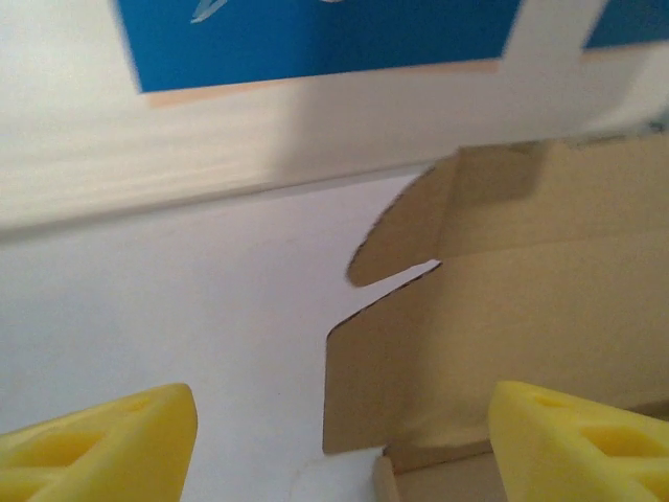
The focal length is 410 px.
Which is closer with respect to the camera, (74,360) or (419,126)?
(74,360)

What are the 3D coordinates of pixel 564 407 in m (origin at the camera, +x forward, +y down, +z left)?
(0.075, 0.029, -0.043)

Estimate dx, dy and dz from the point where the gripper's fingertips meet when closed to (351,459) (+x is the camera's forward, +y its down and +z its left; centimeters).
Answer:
(21.0, 12.0, -1.1)

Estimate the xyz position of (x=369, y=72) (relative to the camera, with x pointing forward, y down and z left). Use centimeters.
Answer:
(45.4, -19.7, -3.8)

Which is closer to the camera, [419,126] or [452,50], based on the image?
[452,50]

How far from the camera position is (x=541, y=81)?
21.58 inches

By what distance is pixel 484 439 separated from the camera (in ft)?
0.975

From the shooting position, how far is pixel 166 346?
355mm

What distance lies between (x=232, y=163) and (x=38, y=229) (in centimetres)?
21.8

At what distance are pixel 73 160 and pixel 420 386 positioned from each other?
1.303 feet

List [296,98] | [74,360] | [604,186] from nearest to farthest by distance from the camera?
1. [604,186]
2. [74,360]
3. [296,98]

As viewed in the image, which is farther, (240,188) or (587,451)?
(240,188)

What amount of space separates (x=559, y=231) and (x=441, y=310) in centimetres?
5.8

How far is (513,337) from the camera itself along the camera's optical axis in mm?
212

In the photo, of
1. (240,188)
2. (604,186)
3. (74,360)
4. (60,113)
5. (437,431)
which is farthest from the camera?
(240,188)

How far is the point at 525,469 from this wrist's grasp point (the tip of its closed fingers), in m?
0.039

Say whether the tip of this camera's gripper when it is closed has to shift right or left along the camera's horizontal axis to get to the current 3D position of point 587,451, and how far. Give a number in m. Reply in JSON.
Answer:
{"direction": "right", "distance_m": 0.037}

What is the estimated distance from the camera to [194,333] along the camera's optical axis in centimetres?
36.6

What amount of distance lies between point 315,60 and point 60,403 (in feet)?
1.262

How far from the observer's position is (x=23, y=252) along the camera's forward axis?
1.357 ft

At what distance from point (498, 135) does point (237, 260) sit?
0.417 meters

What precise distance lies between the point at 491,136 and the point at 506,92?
67 mm

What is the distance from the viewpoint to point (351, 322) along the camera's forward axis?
17.1cm

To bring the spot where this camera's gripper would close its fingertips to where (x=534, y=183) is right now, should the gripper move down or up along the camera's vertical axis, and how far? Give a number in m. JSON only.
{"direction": "up", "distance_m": 0.058}

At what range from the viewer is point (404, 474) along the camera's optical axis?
11.80 inches

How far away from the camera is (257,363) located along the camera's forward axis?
0.350 m

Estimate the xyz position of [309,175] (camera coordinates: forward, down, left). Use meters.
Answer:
(0.527, -0.096, 0.032)
